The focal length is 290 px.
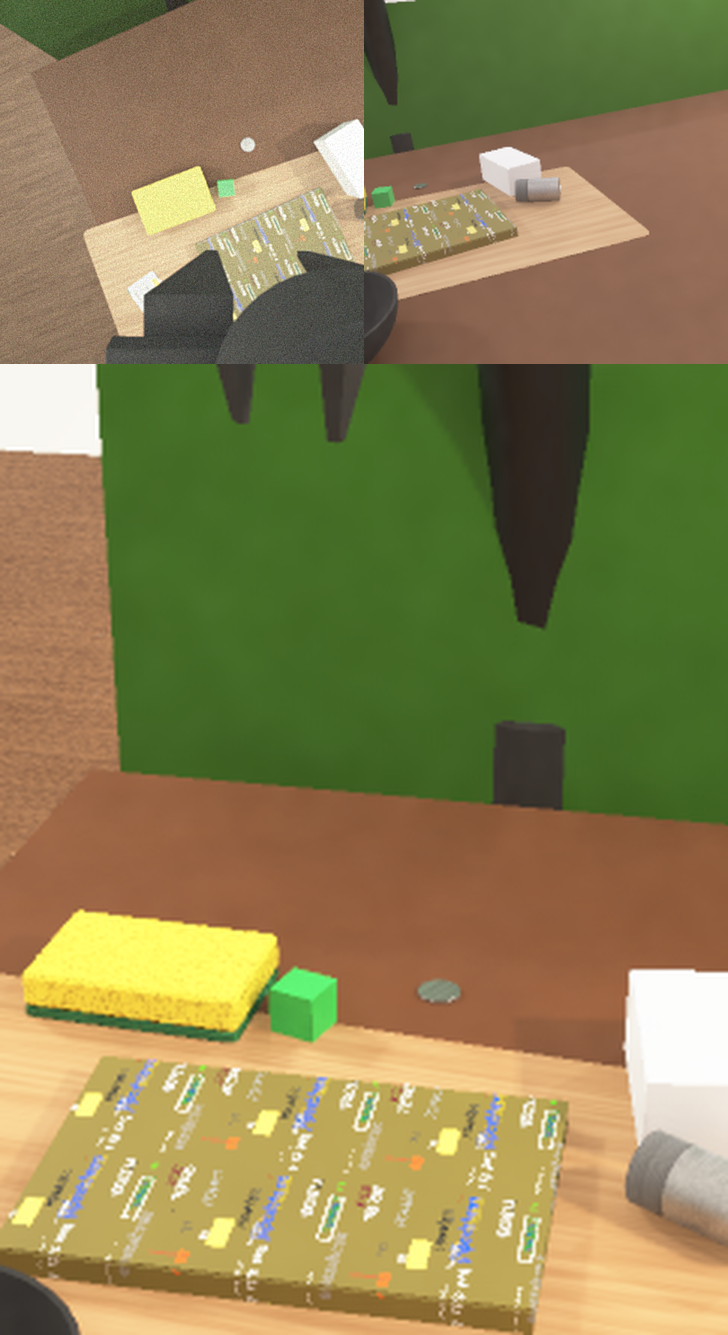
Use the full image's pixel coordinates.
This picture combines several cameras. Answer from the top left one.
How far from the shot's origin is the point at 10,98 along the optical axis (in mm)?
1385

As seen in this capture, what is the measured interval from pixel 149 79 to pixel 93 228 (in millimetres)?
255

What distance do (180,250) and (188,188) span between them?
0.351 ft

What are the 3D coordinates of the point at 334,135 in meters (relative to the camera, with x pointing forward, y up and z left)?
(0.386, 0.066, -0.218)

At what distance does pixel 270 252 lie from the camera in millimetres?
441

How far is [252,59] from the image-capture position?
431 mm

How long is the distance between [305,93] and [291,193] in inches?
6.27

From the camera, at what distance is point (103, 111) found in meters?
0.46

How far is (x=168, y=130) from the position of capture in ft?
1.49

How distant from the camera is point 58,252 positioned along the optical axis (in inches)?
56.12

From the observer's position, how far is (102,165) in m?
0.47

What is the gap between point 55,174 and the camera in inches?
54.91

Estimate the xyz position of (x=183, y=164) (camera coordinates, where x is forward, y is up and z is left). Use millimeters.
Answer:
(456, 29, -4)
